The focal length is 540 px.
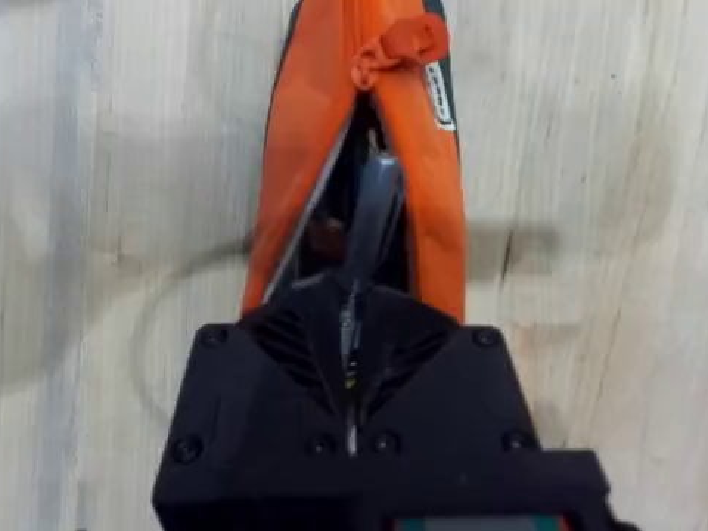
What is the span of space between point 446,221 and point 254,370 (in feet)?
0.356

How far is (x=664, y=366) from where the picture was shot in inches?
11.91

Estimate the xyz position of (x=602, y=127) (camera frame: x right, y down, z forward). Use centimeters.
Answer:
(13.1, -7.3, 28.5)

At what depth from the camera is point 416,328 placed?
0.502 ft

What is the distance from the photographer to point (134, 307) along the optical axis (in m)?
0.296

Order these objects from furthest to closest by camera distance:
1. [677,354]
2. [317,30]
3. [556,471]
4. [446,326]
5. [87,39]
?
[677,354]
[87,39]
[317,30]
[446,326]
[556,471]

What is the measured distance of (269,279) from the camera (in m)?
0.222

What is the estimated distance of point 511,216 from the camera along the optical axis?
0.291 meters

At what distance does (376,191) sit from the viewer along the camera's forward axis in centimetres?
19.3

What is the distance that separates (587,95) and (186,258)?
0.756ft

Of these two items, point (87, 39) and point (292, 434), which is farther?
point (87, 39)

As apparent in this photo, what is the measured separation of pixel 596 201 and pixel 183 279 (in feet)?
0.745

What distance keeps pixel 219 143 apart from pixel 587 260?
208mm

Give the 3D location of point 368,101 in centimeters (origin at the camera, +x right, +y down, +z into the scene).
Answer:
(0.5, -6.5, 21.2)

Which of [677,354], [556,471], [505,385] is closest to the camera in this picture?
[556,471]

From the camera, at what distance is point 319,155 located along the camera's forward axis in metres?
0.211

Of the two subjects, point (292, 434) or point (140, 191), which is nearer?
point (292, 434)

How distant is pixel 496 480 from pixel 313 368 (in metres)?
0.056

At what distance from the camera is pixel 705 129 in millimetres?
286

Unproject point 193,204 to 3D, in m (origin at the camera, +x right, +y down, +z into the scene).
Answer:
(-0.086, -0.033, 0.289)

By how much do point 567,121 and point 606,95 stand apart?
24mm

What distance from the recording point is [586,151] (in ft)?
0.941

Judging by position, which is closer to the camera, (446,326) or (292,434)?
(292,434)
